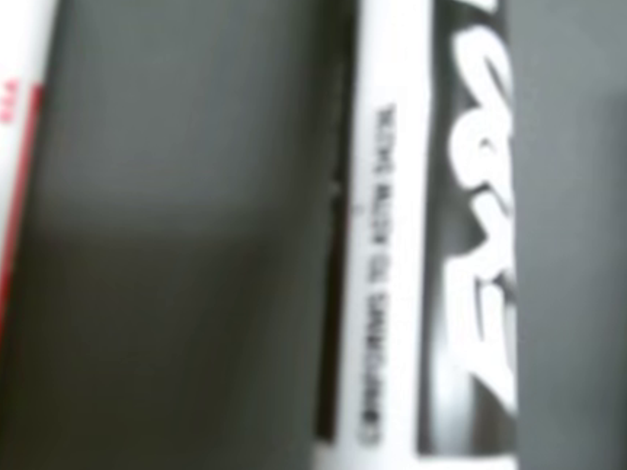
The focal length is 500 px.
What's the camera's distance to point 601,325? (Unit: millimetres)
The depth is 82 millimetres.

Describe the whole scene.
This is a blurry close-up of a black and white marker-like object with printed lettering, lying on a plain dark grey surface. Part of another white object with red markings shows at the left edge.

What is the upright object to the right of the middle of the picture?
It looks like a black and white marker.

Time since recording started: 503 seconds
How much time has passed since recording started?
503 seconds have passed since recording started.

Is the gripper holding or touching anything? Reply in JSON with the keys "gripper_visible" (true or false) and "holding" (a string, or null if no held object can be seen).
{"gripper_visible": false, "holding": null}

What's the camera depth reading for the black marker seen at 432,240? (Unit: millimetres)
Somewhere near 45 millimetres.

